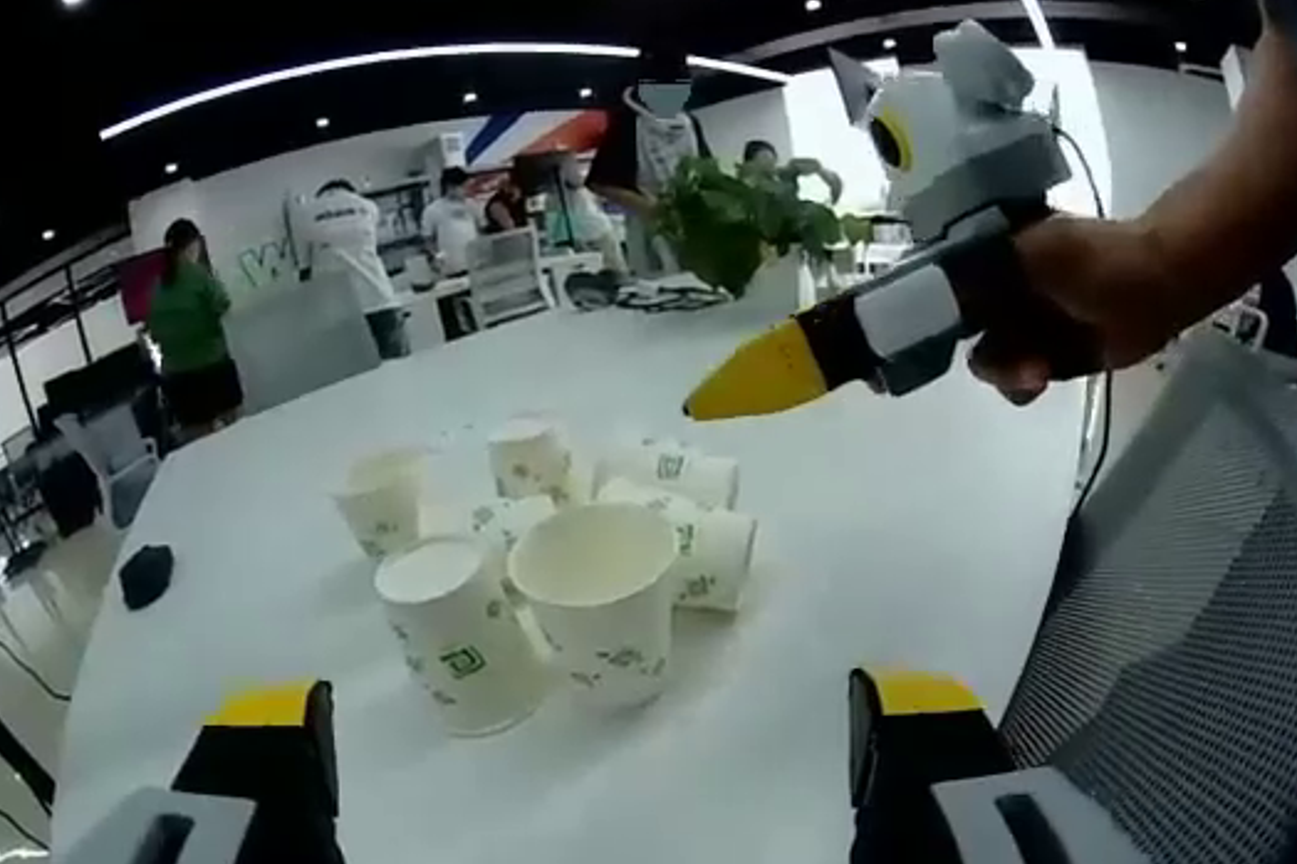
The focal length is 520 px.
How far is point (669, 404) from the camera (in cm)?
57.8
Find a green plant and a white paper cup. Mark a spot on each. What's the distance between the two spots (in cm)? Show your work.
Green plant: pixel (721, 221), depth ~ 76.2 cm
White paper cup: pixel (590, 568), depth ~ 23.4 cm
Gap in the image plane ~ 45.1 cm
Depth gap = 76.2 - 23.4 = 52.8 cm
Straight-line distance = sqrt(gap in the image plane**2 + depth gap**2) = sqrt(45.1**2 + 52.8**2) = 69.4 cm
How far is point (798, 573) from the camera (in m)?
0.291
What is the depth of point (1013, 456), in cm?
33.6
